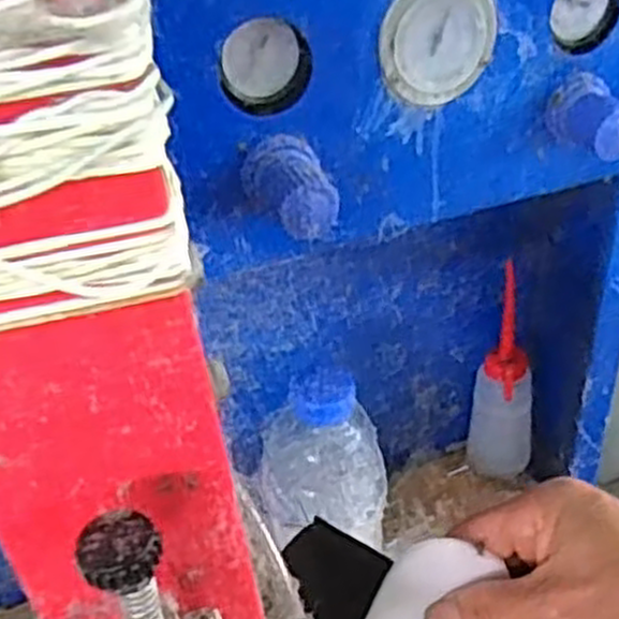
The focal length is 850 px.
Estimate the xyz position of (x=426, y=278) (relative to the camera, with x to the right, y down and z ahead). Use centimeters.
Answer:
(8.5, -2.2, 61.6)

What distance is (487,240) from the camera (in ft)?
2.021

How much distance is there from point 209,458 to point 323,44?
0.733 ft

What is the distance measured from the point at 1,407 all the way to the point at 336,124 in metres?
0.248

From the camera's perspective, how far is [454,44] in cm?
40.0

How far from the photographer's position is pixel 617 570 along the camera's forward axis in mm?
294

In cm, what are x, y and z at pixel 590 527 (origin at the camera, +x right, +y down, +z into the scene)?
(10.6, 8.2, 30.7)

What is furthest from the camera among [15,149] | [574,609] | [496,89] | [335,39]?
[496,89]

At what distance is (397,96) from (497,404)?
1.055 feet

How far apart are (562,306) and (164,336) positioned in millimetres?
503

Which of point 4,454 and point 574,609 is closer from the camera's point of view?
point 4,454

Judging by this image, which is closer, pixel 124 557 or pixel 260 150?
pixel 124 557

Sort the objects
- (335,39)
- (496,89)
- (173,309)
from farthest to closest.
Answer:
(496,89), (335,39), (173,309)

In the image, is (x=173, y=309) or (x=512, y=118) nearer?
(x=173, y=309)

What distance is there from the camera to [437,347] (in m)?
0.658

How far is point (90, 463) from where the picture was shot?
207 mm

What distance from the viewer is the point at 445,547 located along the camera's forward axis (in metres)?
0.340

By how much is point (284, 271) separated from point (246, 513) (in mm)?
301

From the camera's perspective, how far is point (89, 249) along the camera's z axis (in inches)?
6.98

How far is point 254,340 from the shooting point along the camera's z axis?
593 mm

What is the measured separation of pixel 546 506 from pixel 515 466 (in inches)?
14.27

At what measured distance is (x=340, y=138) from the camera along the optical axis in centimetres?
40.5

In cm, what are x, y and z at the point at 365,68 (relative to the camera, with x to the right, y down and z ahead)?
(2.6, -10.7, 39.3)
